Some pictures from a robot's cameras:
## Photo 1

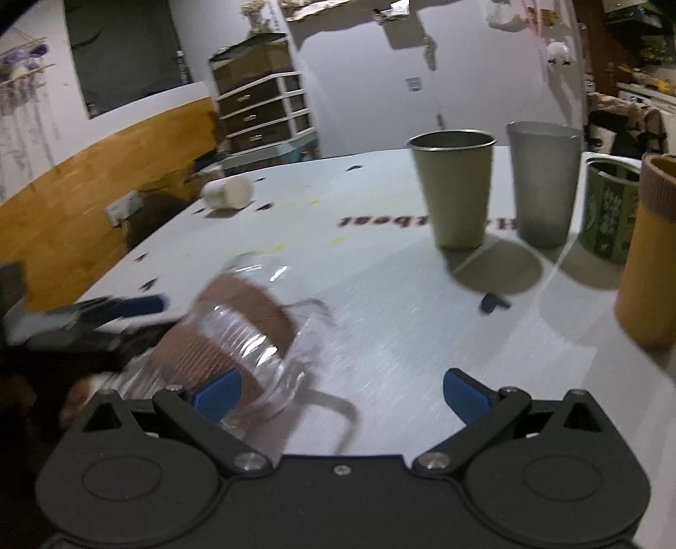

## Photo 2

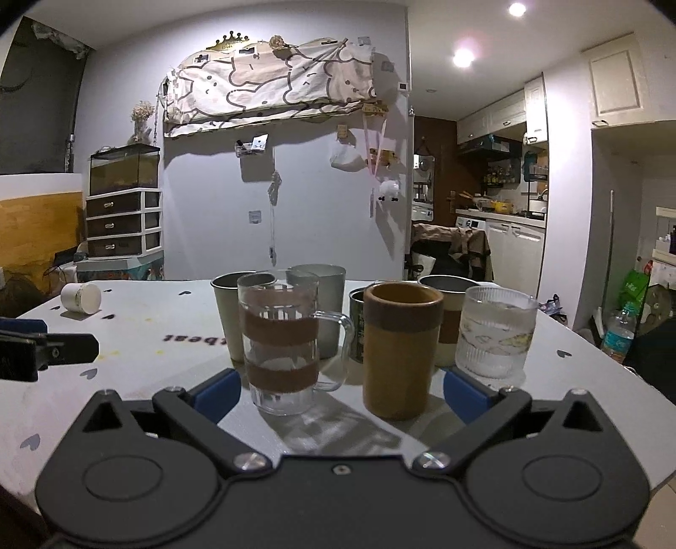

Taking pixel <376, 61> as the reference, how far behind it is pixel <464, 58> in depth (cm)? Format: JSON {"answer_cm": 43.6}
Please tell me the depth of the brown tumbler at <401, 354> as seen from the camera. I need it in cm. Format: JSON {"answer_cm": 26.0}
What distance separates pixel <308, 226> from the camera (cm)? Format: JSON {"answer_cm": 130.7}
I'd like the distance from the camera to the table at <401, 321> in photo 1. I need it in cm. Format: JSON {"answer_cm": 23.2}
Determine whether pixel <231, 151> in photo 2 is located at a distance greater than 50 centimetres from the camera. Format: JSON {"answer": true}
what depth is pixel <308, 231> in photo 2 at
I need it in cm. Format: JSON {"answer_cm": 131.2}
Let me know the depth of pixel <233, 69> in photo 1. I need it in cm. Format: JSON {"answer_cm": 99.8}
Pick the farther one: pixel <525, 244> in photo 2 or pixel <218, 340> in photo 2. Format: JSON {"answer": "pixel <525, 244> in photo 2"}
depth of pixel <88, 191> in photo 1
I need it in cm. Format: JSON {"answer_cm": 83.7}
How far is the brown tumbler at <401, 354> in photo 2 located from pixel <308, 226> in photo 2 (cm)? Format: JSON {"answer_cm": 111.7}
